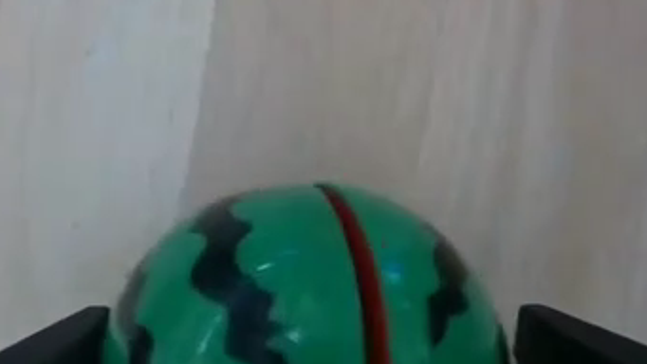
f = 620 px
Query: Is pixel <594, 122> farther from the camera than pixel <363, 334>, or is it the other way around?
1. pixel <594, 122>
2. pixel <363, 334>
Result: 1. pixel <594, 122>
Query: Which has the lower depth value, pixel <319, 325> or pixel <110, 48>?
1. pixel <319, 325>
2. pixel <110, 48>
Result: 1. pixel <319, 325>
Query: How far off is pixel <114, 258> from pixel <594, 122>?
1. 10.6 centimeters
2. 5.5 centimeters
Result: 1. 10.6 centimeters
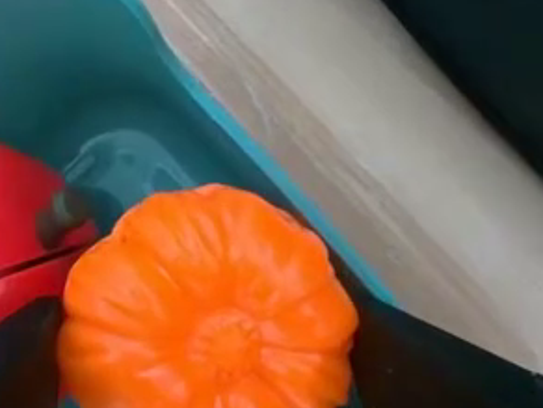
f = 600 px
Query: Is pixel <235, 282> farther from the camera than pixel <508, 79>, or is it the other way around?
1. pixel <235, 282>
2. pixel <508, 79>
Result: 2. pixel <508, 79>
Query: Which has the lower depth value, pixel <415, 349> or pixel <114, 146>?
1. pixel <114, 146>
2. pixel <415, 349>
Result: 2. pixel <415, 349>
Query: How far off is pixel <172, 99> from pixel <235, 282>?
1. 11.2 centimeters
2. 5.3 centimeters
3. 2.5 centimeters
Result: 2. 5.3 centimeters
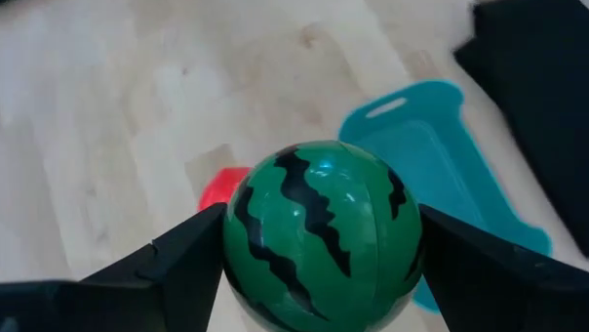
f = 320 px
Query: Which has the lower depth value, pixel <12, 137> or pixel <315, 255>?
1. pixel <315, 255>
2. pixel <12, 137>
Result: 1. pixel <315, 255>
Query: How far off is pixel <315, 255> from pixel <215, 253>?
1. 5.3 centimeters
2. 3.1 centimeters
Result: 2. 3.1 centimeters
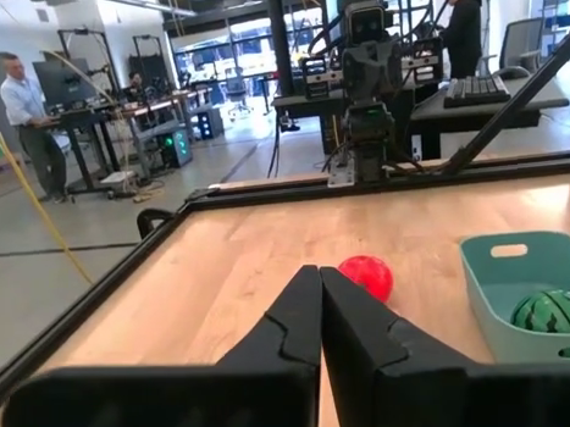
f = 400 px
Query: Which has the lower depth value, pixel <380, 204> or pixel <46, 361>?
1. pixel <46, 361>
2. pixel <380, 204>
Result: 1. pixel <46, 361>
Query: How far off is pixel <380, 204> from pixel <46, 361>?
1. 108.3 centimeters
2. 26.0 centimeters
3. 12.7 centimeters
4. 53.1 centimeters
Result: 4. 53.1 centimeters
